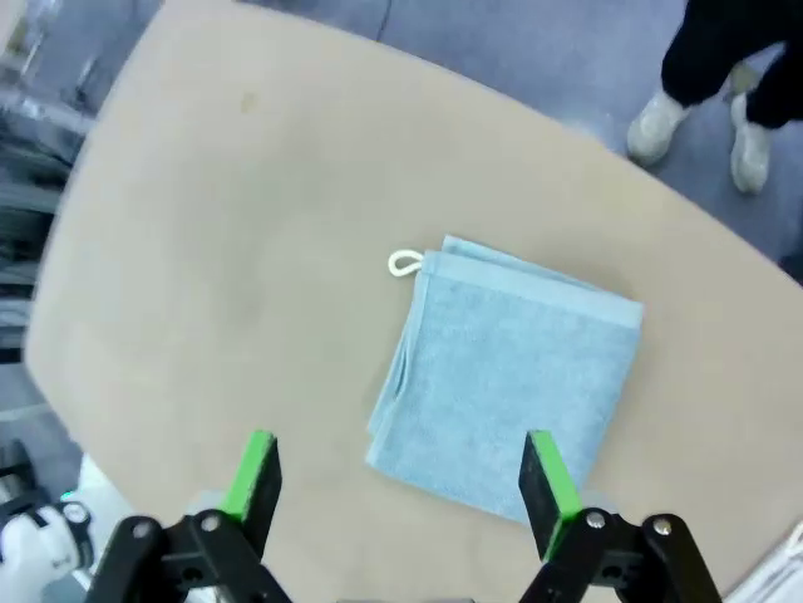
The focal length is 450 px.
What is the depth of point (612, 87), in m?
1.104
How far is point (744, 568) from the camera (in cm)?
27.2
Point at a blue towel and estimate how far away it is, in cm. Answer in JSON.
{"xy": [515, 348], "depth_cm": 33.5}
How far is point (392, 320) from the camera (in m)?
0.367
